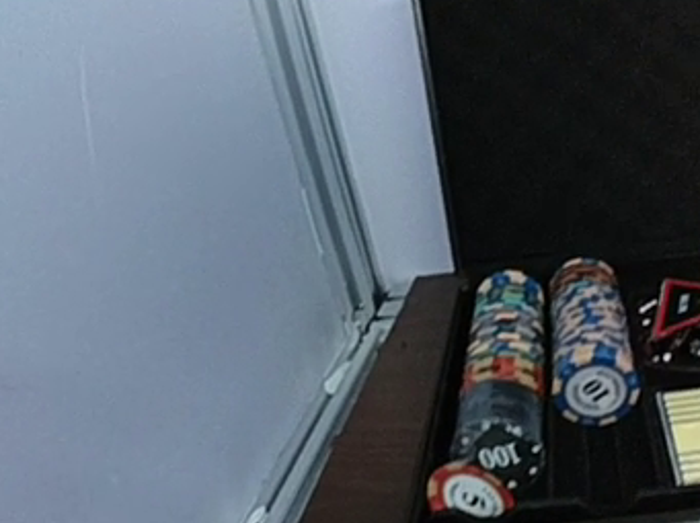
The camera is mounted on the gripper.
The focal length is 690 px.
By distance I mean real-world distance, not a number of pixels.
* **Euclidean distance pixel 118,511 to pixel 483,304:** 8 in
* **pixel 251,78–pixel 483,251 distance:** 7 in
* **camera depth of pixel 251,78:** 17 in
